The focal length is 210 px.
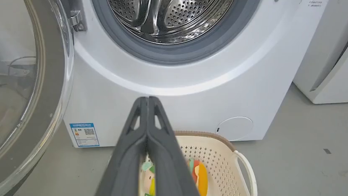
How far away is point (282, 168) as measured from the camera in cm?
65.9

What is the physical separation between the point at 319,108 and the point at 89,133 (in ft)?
2.898

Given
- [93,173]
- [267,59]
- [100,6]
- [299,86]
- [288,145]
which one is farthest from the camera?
[299,86]

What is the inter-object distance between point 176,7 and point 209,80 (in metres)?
0.361

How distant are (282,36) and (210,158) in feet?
1.129

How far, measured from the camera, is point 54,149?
2.154ft

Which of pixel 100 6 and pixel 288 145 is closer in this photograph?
pixel 100 6

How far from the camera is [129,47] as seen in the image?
0.455 m

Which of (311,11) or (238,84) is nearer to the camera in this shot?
(311,11)

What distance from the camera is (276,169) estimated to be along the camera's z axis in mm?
657

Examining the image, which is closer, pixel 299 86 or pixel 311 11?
pixel 311 11

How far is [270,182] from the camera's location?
24.47 inches

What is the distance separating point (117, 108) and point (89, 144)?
0.182 metres

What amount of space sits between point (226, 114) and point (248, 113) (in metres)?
0.067

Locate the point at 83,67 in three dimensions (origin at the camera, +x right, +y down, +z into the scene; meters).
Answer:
(-0.209, -0.071, 0.450)

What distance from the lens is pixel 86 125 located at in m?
0.571

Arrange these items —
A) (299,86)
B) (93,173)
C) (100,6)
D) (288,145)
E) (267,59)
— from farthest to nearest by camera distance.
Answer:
(299,86) > (288,145) > (93,173) > (267,59) > (100,6)

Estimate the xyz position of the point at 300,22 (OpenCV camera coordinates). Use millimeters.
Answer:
(261, -159, 444)

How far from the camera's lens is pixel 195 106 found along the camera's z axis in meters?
0.566

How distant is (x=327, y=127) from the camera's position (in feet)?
2.625

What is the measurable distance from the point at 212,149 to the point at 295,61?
0.295 metres

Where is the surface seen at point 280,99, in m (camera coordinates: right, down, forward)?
(0.288, 0.005, 0.591)

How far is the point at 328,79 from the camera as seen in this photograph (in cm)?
80.5
